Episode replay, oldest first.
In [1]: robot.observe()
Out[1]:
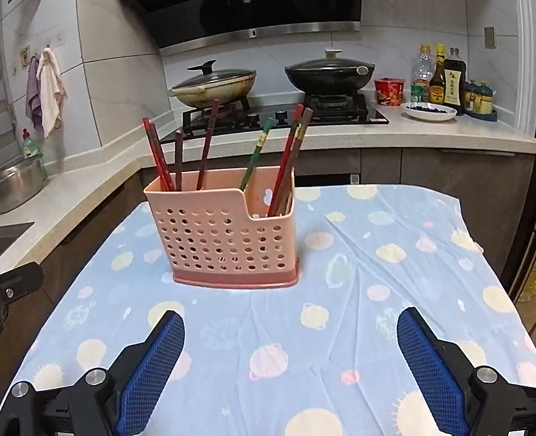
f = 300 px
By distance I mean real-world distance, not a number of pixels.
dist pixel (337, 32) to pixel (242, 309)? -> approximately 123 cm
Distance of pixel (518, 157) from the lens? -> approximately 70 cm
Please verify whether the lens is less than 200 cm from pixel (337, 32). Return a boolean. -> true
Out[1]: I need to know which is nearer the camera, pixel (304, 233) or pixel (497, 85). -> pixel (304, 233)
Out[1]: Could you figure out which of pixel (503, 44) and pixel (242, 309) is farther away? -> pixel (503, 44)
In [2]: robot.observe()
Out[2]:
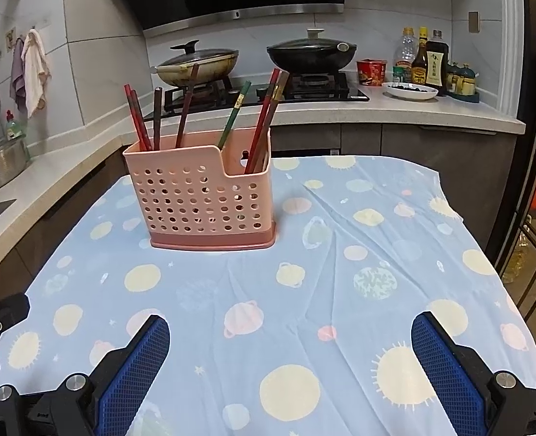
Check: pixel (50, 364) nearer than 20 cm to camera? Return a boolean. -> false
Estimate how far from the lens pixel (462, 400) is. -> approximately 6 cm
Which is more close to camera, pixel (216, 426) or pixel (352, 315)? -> pixel (216, 426)
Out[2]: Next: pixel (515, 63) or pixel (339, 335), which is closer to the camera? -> pixel (339, 335)
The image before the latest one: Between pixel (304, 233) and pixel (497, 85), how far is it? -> approximately 107 cm
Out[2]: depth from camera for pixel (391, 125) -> approximately 78 cm
